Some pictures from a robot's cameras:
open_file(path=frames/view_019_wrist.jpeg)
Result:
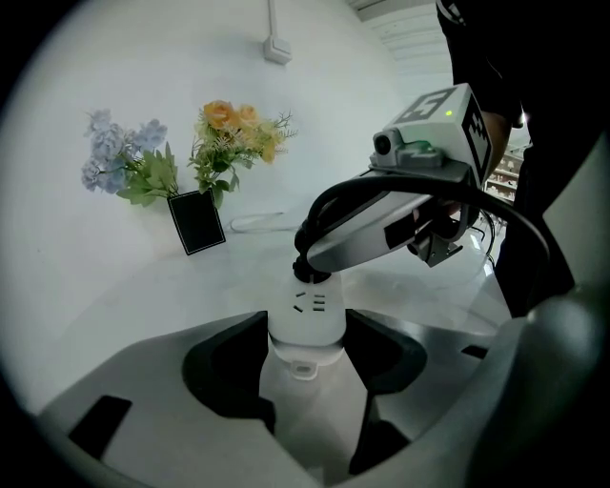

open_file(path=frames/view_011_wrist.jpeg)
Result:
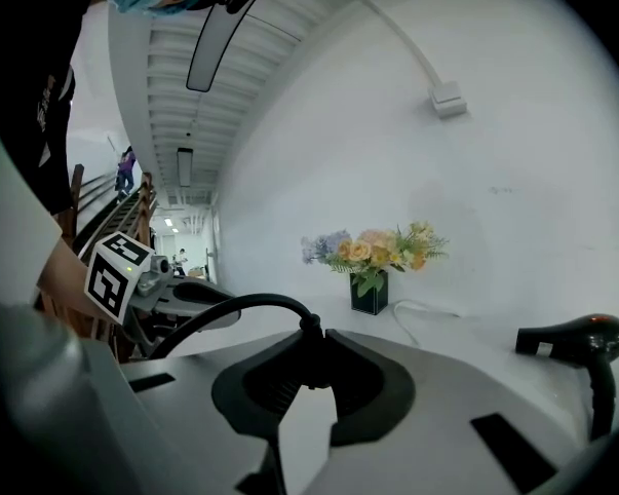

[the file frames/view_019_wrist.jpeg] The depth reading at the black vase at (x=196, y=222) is 10 inches.
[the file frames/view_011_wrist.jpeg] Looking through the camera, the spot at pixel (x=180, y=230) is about 149 inches away.
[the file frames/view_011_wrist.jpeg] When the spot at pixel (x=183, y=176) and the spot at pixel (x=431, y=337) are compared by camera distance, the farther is the spot at pixel (x=183, y=176).
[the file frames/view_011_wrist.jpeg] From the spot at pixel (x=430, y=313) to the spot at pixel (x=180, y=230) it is 213 inches.
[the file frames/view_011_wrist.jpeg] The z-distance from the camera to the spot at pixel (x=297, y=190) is 32 inches.
